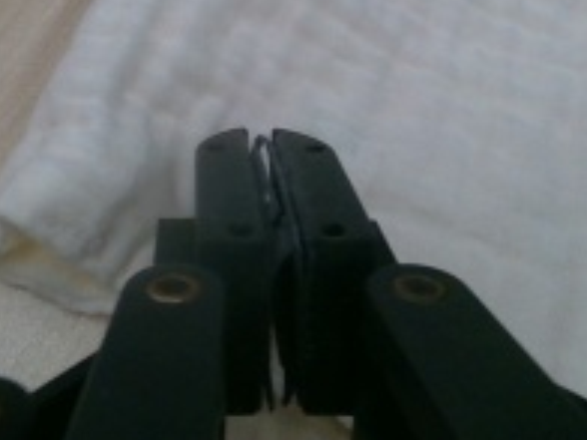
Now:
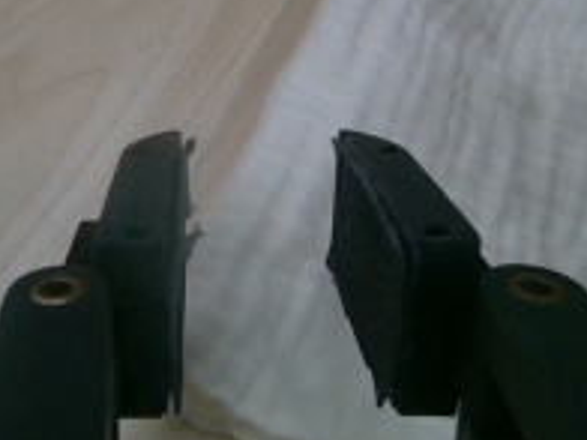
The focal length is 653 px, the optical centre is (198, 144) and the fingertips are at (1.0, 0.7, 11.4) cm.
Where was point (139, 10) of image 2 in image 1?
out of view
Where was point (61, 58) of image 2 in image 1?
out of view
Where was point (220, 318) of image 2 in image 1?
[98, 177]
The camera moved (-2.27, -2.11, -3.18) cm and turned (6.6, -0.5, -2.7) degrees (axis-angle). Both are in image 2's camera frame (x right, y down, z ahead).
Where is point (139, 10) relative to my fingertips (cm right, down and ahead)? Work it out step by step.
Match in image 1: out of view, so can't triangulate
Depth ~ 19.5 cm
Right of the camera = (x - centre x) * depth / focal length = (139 - 198) * 19.5 / 653 = -1.8 cm
Down from the camera = (y - centre y) * depth / focal length = (10 - 144) * 19.5 / 653 = -4.0 cm
From the fingertips = (right, down, depth) - fingertips = (-1.8, -4.0, 19.5) - (1.0, 0.7, 11.4) = (-2.8, -4.7, 8.1) cm
Would closing now pinch that exact spot? no
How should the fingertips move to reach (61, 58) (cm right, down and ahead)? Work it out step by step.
Match in image 1: out of view, so can't triangulate
Depth ~ 18.2 cm
Right of the camera = (x - centre x) * depth / focal length = (61 - 198) * 18.2 / 653 = -3.8 cm
Down from the camera = (y - centre y) * depth / focal length = (58 - 144) * 18.2 / 653 = -2.4 cm
From the fingertips = (right, down, depth) - fingertips = (-3.8, -2.4, 18.2) - (1.0, 0.7, 11.4) = (-4.8, -3.1, 6.8) cm
Would closing now pinch that exact spot? no
